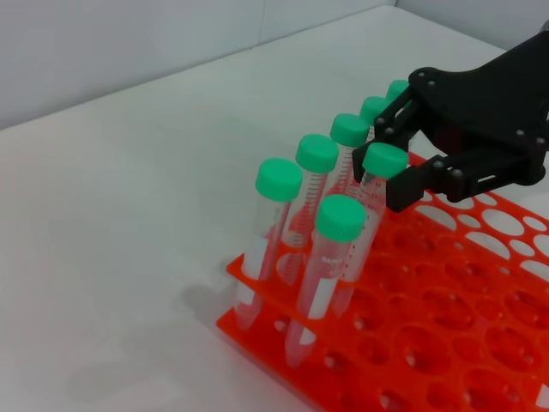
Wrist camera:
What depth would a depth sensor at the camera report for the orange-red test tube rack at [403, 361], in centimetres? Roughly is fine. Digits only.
25
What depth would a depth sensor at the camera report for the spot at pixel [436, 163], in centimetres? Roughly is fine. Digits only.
24
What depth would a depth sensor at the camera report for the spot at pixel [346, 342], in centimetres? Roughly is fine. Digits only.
25
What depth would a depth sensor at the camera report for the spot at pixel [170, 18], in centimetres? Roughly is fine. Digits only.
51
